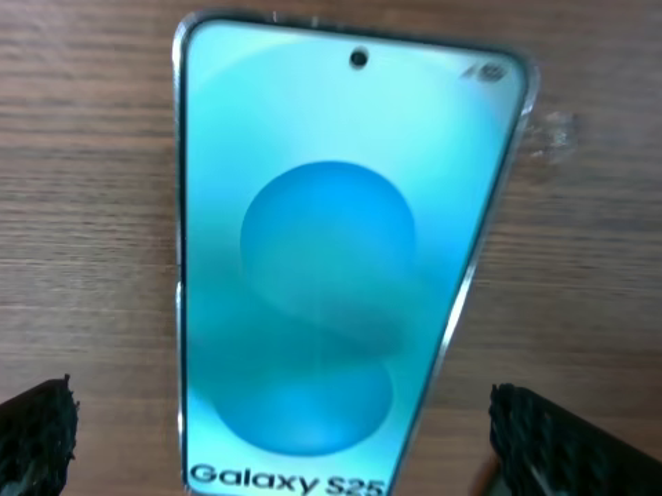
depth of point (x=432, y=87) 93 mm
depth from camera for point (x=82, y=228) 109 mm
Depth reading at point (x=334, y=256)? 108 mm
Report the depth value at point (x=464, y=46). 98 mm
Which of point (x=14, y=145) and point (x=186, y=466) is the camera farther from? Point (x=186, y=466)
